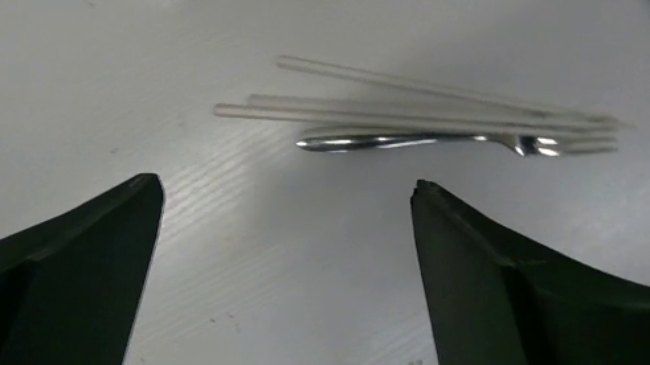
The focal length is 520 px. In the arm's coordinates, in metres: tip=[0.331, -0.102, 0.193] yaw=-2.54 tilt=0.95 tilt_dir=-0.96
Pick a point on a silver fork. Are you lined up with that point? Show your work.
Silver fork: pixel (321, 139)
Going straight down, the gripper lands at: (298, 176)
Error right in the picture ≈ 0.014 m
Error up in the picture ≈ 0.023 m
Picture right, in the arm's axes = (cos(yaw), sin(yaw)) = (cos(-2.54), sin(-2.54)) = (-0.824, -0.566)
Picture up, in the arm's axes = (-sin(yaw), cos(yaw)) = (0.566, -0.824)
Move = error right × picture right + error up × picture up = 0.014 × (-0.824, -0.566) + 0.023 × (0.566, -0.824) = (0.001, -0.027) m
Target = tip + move = (0.331, -0.102) + (0.001, -0.027) = (0.332, -0.129) m
Distance to move = √(0.001² + (-0.027)²) = 0.027 m
Lined up (within 0.02 m)? 0.027 ≥ 0.02, so no
